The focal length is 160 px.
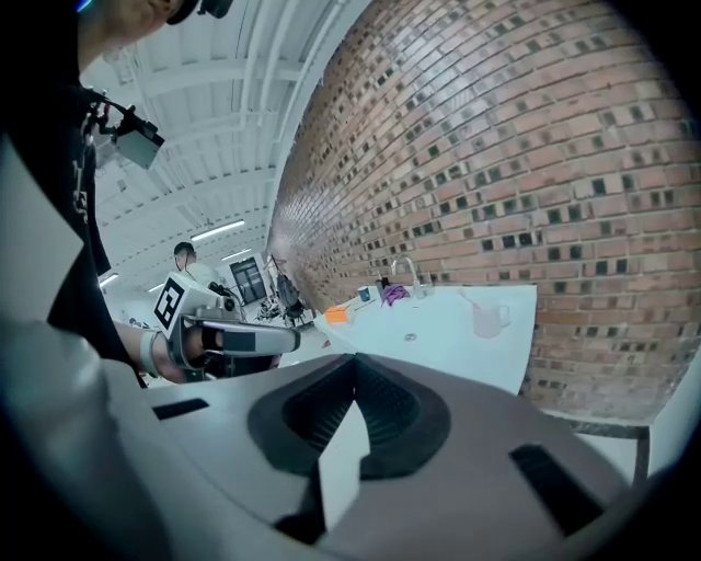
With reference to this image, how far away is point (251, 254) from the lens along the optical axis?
5072 mm

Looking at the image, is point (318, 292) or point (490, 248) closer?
point (490, 248)

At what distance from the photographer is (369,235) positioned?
107.2 cm

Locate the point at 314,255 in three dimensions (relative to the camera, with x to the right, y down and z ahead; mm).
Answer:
(-478, -258, 2042)

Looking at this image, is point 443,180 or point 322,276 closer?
point 443,180

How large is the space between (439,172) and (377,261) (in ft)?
2.153

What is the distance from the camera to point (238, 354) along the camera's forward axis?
0.143 m

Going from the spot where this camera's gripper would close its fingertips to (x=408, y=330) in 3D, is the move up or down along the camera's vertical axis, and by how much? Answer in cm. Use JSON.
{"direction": "down", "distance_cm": 16.0}

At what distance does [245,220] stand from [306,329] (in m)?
3.418

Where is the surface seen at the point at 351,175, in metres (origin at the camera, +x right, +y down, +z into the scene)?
(-0.012, -0.661, 0.991)

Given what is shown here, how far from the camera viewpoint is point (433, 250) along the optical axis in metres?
0.740

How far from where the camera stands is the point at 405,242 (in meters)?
0.856

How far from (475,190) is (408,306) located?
1.962ft

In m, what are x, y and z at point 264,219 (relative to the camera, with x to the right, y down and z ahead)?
(-2.617, -1.679, 4.423)

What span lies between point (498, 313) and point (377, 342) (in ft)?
1.392

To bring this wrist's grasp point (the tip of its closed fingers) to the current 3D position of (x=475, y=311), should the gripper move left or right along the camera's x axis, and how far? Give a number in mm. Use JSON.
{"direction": "right", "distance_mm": 378}

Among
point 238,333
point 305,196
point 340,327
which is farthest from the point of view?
point 305,196

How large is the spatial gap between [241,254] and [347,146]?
17.974ft

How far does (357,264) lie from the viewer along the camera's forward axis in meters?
1.323

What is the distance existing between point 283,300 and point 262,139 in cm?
238.9

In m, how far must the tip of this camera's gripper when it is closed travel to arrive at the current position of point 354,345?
0.537

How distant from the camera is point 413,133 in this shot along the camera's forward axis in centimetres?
56.8

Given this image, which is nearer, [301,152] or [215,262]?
[301,152]

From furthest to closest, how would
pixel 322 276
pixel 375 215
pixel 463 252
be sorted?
pixel 322 276 → pixel 375 215 → pixel 463 252

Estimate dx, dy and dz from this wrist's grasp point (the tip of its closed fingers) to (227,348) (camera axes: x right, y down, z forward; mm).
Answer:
(-125, 23, 34)

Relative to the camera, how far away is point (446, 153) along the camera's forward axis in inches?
20.09

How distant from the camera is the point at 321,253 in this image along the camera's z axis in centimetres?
184.1
